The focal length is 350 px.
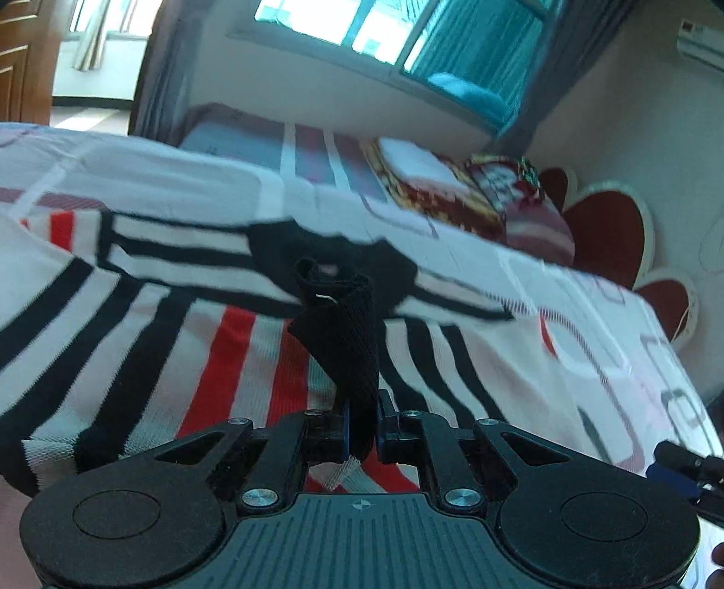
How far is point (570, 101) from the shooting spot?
5.323 ft

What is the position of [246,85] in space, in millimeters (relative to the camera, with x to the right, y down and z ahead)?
(-560, -1030, 1400)

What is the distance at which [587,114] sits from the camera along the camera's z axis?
166.0cm

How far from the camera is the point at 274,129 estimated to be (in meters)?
1.416

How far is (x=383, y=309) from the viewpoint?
26.2 centimetres

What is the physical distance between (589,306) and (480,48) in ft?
9.781

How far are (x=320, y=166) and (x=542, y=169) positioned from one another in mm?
1541

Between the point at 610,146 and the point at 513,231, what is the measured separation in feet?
3.312

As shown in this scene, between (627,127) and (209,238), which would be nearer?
(209,238)

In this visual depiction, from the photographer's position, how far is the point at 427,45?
7.783ft

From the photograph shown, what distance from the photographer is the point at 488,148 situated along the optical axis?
1.870 meters

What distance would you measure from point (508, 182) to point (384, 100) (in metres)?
0.777

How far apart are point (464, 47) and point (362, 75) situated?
65.85 inches

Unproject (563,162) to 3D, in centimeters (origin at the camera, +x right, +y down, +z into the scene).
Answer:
(128.3, -86.3, 182.2)

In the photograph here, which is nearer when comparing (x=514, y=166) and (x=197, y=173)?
(x=197, y=173)

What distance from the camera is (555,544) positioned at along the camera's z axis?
0.141 feet

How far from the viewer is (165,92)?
3.835 ft

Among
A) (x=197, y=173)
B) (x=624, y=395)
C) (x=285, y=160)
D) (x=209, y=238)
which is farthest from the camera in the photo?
(x=285, y=160)

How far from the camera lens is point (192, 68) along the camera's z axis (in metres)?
1.220

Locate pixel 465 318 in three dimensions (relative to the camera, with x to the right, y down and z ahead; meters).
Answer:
(0.095, 0.021, 0.305)

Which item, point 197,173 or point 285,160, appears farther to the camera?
point 285,160

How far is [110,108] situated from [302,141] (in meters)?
2.225

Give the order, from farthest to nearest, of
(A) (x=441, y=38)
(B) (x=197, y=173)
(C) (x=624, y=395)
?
(A) (x=441, y=38)
(C) (x=624, y=395)
(B) (x=197, y=173)
